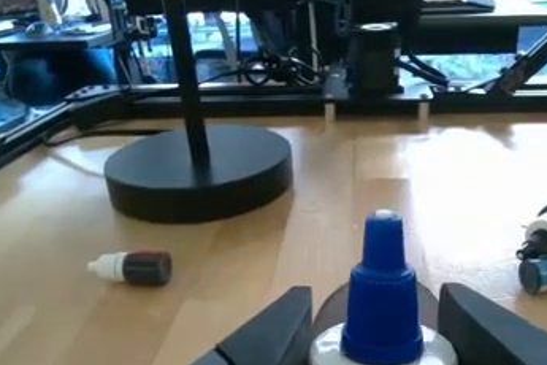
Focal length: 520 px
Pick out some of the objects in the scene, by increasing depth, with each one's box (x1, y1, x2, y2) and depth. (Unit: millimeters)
1. small black white vial: [87, 251, 173, 287]; 304 mm
2. round black stand: [105, 125, 293, 224]; 389 mm

